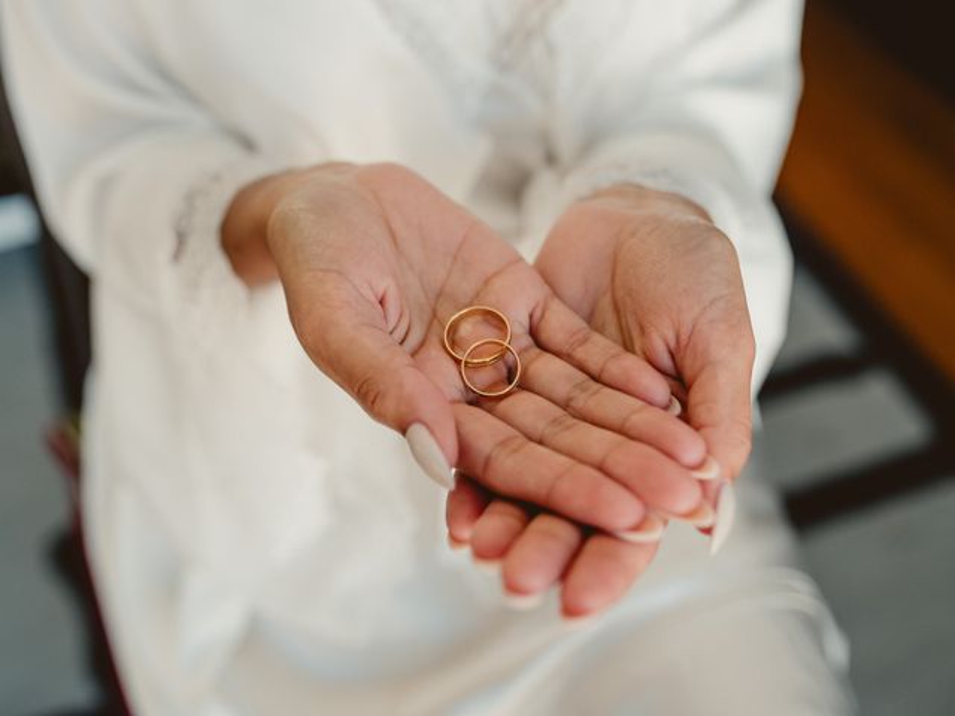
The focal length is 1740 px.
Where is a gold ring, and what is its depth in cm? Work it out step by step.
Location: (464, 355)
Opposite edges: (445, 333), (509, 339)
Size in pixels = sqrt((509 - 445)**2 + (339 - 333)**2) = 64 px
Actual size ~ 2.1 cm
Depth = focal length * actual size / size in pixels = 1740 * 2.1 / 64 = 57.1 cm
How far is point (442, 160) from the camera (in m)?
0.68
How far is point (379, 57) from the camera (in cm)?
65.7
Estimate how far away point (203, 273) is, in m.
0.64
